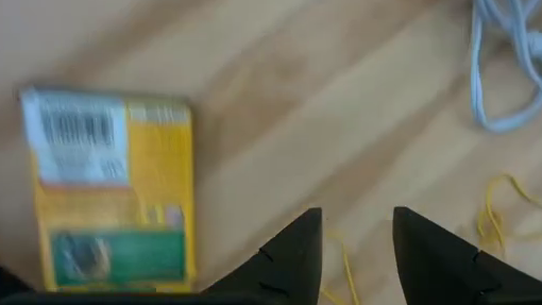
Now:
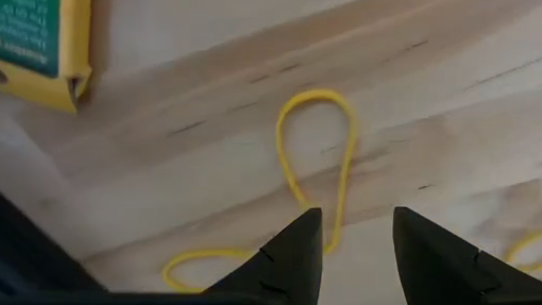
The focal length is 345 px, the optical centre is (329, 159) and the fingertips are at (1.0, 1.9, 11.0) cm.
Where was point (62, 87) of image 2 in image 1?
[185, 284]
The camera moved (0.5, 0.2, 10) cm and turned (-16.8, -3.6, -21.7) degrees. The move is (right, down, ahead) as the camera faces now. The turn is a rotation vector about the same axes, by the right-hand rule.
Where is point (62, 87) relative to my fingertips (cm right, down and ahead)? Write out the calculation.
In image 1: (185, 284)
Lens distortion: small
Without the rotation = (185, 284) rotated by (16.8, 3.6, 21.7) degrees = (199, 125)
Disparity in x = 199 − 62 = 137 px
Pixels from centre = 199 − 329 = -130 px
Depth = (focal length × move right − pixels from centre × move ahead) / disparity = (345 × 0.5 − (-130) × 10) / 137 = (172.5 − (-1300)) / 137 = 1472.5 / 137 = 10.7 cm
Right of the camera = (x − centre x) × depth / focal length = (62 − 329) × 10.7 / 345 = -8.3 cm
Down from the camera = (y − centre y) × depth / focal length = (87 − 159) × 10.7 / 345 = -2.2 cm
Offset = (right, down, depth) − fingertips = (-8.3, -2.2, 10.7) − (1.0, 1.9, 11.0) = (-9.3, -4.1, -0.3) cm
If I closed now, would that point be between the fingertips? no
